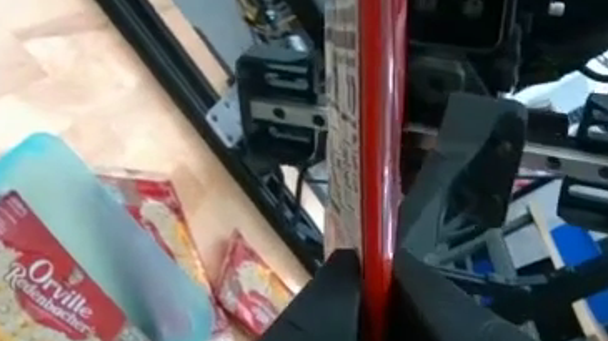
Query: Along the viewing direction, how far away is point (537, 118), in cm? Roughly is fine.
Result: 22 cm
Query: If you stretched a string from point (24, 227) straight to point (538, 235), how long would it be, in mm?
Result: 3631 mm
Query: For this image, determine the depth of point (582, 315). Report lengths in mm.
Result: 2765 mm
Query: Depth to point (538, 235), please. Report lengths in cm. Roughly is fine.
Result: 352 cm
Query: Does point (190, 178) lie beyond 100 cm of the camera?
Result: No
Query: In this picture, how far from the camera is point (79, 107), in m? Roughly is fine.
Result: 0.50 m
